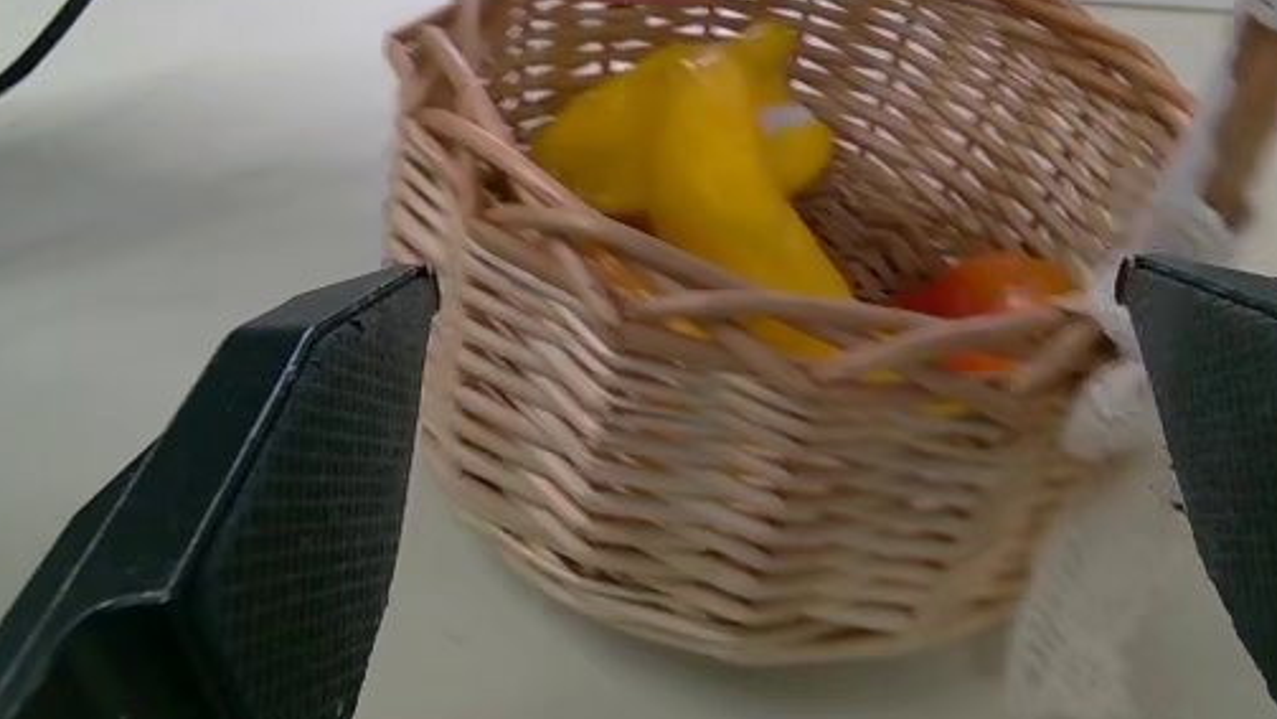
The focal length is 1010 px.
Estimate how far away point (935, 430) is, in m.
0.16
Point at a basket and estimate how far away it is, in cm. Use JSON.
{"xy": [732, 501], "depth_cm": 17.8}
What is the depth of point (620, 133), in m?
0.27
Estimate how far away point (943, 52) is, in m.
0.30
